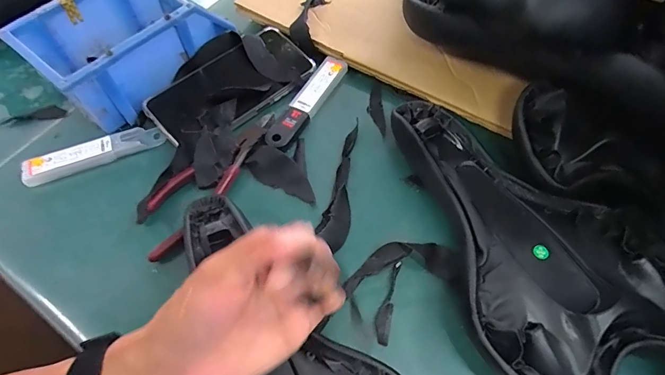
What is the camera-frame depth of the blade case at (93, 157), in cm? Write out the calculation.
Edge pixels: (21, 175), (163, 133)
True size across the view ~ 14.1 cm
Size in the image = sqrt((163 - 21)**2 + (175 - 133)**2) = 148 px
Focal length ~ 400 px
Distance = focal length * true size / size in the image = 400 * 14.1 / 148 = 38.1 cm
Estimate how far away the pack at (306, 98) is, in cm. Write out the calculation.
Edge pixels: (341, 60), (272, 146)
True size across the view ~ 11.1 cm
Size in the image = sqrt((341 - 272)**2 + (146 - 60)**2) = 110 px
Distance = focal length * true size / size in the image = 400 * 11.1 / 110 = 40.4 cm
